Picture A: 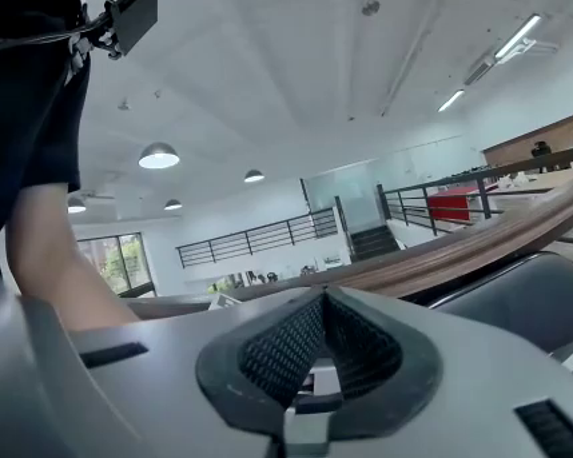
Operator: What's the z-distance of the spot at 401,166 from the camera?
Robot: About 17.5 ft.
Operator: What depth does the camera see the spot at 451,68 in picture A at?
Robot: About 8.4 ft from the camera.
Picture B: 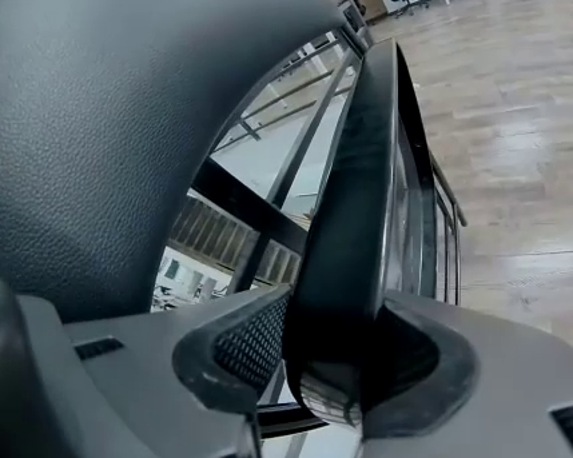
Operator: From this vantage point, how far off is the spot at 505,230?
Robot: I'd estimate 1.7 ft.
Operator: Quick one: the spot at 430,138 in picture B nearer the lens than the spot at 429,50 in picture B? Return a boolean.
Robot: True
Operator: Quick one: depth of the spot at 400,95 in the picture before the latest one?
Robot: I'd say 12.4 ft.
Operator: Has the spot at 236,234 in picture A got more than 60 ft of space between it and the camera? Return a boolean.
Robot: False
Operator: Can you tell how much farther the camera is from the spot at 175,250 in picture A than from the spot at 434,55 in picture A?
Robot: 17.4 ft, approximately.
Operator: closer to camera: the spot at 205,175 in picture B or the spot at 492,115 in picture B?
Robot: The spot at 205,175 in picture B is nearer.
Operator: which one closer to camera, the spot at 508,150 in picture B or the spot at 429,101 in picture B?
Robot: The spot at 508,150 in picture B is closer to the camera.
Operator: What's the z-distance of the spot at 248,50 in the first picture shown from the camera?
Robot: It's about 7.4 ft away.
